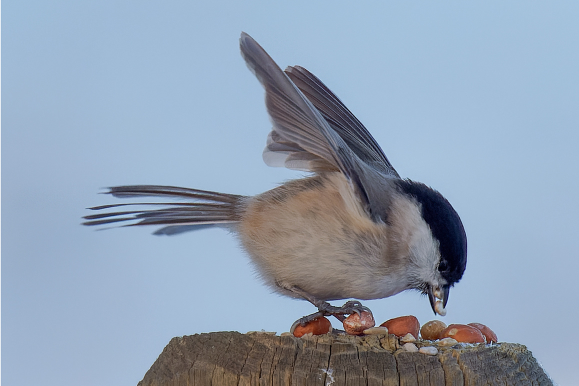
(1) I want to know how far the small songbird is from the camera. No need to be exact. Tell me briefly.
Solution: 286 mm or so.
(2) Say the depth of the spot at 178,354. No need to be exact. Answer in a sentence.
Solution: The spot at 178,354 sits about 236 mm away.
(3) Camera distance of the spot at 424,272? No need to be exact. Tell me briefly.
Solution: 284 mm.
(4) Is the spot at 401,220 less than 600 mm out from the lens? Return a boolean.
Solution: true
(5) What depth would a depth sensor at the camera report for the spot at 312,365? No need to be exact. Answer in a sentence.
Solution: Its depth is about 225 mm.
